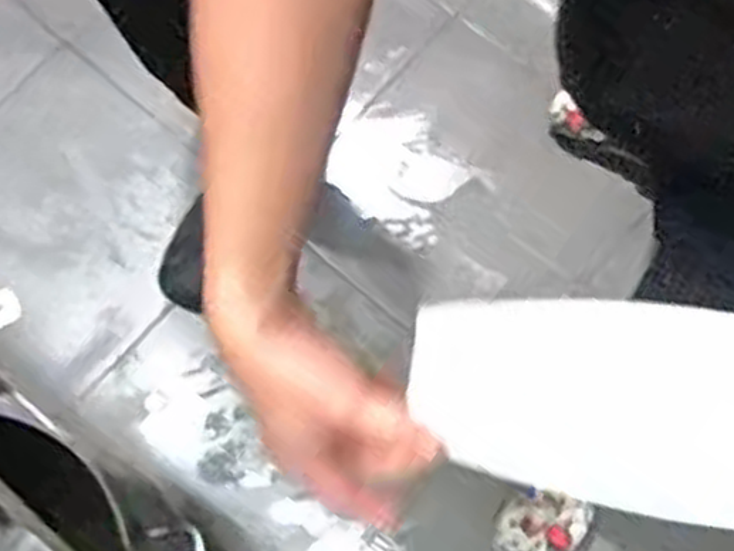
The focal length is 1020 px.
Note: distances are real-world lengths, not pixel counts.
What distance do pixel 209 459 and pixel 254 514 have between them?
0.087 meters

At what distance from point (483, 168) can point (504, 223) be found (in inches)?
3.16

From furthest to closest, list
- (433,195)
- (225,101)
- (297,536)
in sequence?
(433,195)
(297,536)
(225,101)

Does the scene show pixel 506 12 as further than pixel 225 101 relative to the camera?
Yes

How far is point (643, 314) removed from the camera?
52.7cm

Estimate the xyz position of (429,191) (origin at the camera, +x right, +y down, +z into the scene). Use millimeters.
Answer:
(83, -112, 1345)

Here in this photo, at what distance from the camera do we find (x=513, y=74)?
4.483ft

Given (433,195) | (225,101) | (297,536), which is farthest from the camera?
(433,195)

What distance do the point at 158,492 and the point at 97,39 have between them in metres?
0.600

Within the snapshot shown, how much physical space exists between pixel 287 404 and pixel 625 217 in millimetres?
909

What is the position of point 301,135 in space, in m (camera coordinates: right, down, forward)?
(-0.031, -0.067, 0.494)

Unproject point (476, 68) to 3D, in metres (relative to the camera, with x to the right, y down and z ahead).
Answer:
(0.149, -0.280, 1.368)

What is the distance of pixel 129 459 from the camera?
4.043ft

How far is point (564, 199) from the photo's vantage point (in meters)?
1.342

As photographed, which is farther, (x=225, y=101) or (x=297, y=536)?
(x=297, y=536)

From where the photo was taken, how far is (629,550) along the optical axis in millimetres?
1200

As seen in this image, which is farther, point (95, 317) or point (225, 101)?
point (95, 317)

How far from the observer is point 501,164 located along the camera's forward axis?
4.448ft

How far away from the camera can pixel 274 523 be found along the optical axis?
1.232 m

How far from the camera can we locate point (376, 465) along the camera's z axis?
58.8 cm

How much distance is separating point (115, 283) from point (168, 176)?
6.01 inches

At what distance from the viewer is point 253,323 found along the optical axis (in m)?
0.500

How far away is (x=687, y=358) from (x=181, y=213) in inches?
36.46
